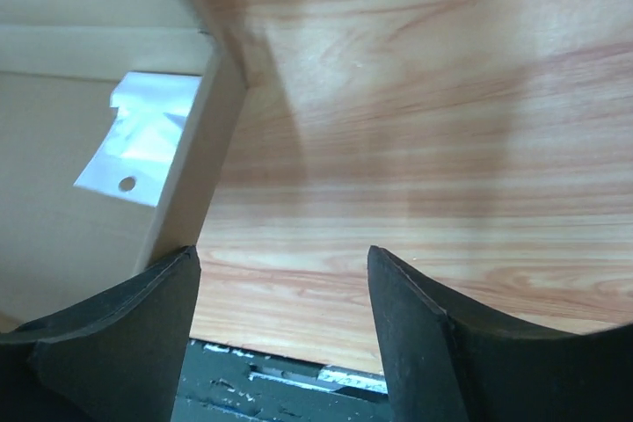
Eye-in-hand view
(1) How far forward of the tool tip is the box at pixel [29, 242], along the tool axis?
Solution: Approx. 22 mm.
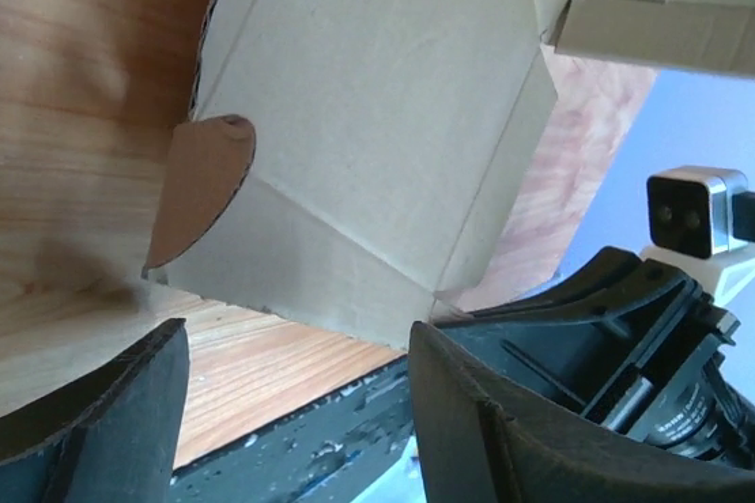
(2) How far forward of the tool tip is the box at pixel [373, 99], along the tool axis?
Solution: Approx. 64 mm.
